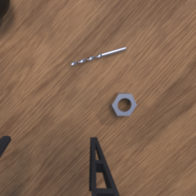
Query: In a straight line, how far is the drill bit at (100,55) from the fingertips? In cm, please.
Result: Approximately 10.3 cm.
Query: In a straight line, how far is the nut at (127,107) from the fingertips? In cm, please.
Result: Approximately 9.9 cm.
